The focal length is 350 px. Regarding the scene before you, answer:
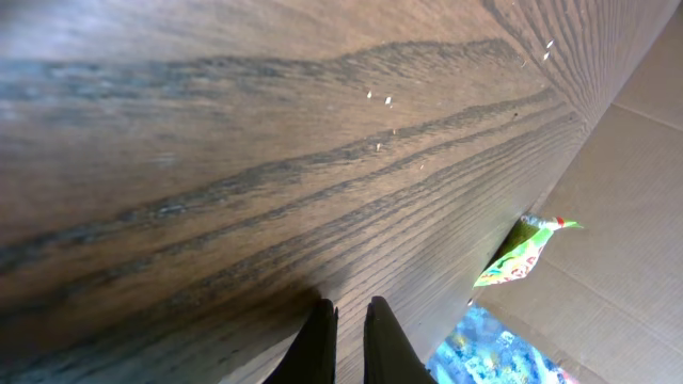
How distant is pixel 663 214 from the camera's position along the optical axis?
724mm

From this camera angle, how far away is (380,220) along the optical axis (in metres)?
0.094

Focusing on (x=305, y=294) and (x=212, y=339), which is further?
(x=305, y=294)

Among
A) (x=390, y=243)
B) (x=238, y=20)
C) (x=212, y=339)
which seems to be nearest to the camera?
(x=238, y=20)

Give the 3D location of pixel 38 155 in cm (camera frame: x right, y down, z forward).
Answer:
(-2.6, -0.3, 2.9)

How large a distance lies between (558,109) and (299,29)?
243mm

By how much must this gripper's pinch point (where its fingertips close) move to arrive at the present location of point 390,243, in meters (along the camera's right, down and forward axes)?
(0.016, -0.017, 0.016)

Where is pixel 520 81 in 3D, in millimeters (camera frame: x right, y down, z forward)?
(64, -40, 124)

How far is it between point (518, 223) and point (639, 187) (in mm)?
452

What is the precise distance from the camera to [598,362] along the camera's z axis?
807mm

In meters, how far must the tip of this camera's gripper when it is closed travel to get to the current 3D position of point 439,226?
0.073

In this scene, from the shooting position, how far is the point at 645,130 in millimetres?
735

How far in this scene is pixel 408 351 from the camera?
6.5 centimetres

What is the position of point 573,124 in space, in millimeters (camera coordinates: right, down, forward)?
(239, -71, 355)

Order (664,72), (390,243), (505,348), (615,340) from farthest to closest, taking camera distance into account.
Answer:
(505,348) > (615,340) > (664,72) > (390,243)

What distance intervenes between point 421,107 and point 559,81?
5.86 inches

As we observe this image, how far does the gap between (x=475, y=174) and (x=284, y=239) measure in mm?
108

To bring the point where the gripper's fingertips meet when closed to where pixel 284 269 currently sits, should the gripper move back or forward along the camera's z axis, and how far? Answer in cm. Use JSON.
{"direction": "back", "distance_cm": 2.6}

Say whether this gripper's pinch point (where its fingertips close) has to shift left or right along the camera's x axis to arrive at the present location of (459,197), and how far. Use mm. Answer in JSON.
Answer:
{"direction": "right", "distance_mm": 51}

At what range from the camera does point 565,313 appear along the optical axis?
33.02 inches

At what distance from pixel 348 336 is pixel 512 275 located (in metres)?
0.471

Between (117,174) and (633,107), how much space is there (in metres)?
0.981

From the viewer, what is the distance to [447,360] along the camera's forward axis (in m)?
1.056

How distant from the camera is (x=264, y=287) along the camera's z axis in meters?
0.067

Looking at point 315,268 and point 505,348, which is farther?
point 505,348

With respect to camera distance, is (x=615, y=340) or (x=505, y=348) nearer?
(x=615, y=340)

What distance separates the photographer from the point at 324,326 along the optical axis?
7.4cm
